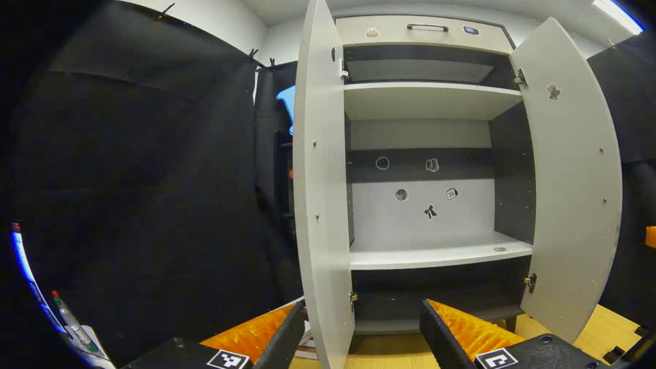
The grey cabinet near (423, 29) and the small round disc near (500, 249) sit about 68 centimeters from each other.
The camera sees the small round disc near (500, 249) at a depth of 43 centimeters.
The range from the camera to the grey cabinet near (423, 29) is 45 centimeters.
